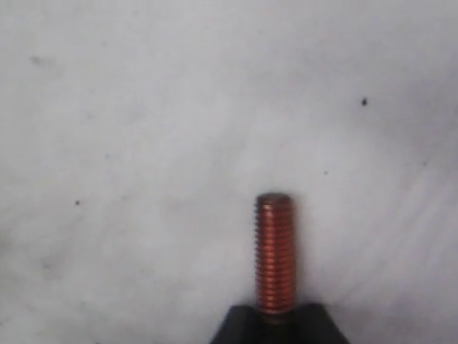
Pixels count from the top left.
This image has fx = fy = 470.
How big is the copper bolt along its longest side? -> 2.8 cm
